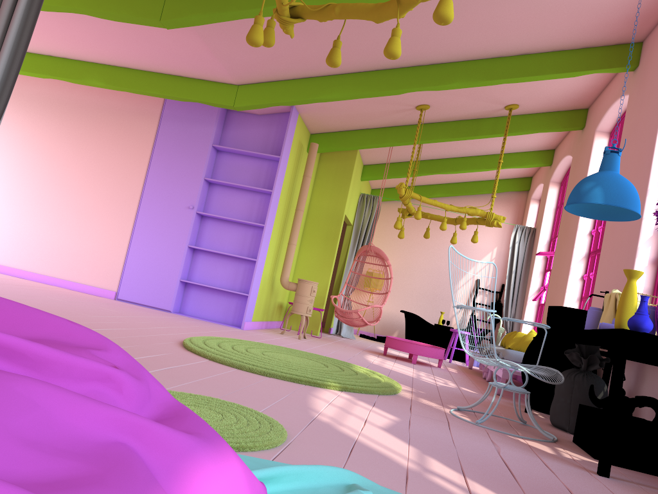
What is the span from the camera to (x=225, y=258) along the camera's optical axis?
7.81m

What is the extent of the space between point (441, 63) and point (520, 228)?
4.87m

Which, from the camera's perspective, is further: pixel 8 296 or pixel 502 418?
pixel 8 296

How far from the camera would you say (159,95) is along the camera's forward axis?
716 cm

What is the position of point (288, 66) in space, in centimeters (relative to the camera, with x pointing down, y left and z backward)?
(-213, 47, -651)

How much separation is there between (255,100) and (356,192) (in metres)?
4.04

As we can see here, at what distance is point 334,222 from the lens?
31.6 feet

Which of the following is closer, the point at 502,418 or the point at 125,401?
the point at 125,401

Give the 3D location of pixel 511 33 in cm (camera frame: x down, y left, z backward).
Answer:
(-230, -191, -597)

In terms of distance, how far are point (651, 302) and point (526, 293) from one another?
5.10m

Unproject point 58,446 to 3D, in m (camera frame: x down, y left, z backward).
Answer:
(0.30, 0.42, -0.89)

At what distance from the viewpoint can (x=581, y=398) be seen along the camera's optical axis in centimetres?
450

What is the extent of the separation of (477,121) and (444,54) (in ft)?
7.57

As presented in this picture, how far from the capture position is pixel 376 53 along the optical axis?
628cm

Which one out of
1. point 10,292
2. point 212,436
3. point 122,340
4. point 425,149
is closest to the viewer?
point 212,436

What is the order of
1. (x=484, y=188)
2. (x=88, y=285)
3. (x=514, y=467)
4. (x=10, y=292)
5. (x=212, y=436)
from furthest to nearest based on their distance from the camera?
(x=484, y=188) > (x=88, y=285) > (x=10, y=292) > (x=514, y=467) > (x=212, y=436)

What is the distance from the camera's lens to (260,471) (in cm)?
171

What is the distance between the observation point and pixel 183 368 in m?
3.63

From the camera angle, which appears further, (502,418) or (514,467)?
(502,418)

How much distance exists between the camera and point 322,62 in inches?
254

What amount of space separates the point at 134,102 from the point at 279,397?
19.9ft

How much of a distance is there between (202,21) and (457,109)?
4257 millimetres

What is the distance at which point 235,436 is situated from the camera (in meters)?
2.20
